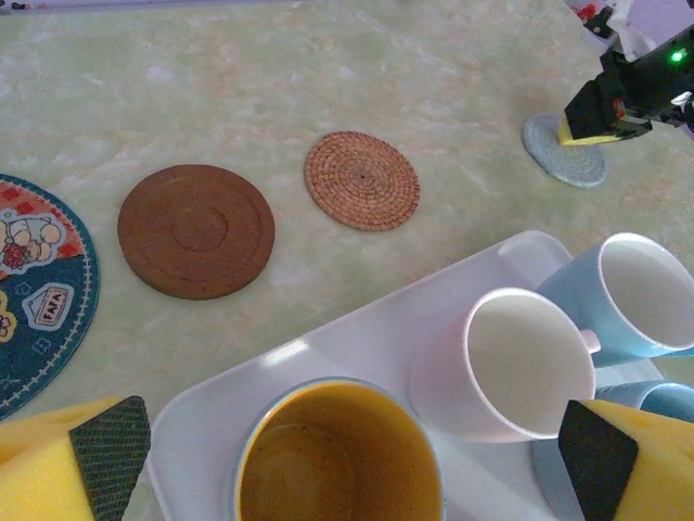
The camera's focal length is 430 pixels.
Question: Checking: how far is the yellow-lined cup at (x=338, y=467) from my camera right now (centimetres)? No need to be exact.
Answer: 26 cm

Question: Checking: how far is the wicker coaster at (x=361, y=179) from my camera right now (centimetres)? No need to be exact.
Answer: 38 cm

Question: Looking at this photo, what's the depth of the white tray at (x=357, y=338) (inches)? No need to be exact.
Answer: 12 in

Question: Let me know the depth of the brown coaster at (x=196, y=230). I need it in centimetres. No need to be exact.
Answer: 31 cm

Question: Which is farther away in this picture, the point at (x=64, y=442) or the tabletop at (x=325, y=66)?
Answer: the tabletop at (x=325, y=66)

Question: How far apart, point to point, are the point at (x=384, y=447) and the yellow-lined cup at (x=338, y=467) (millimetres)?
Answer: 67 mm

